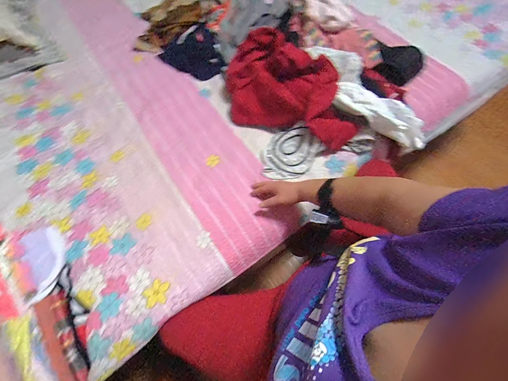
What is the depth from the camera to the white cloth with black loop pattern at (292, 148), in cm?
72.4
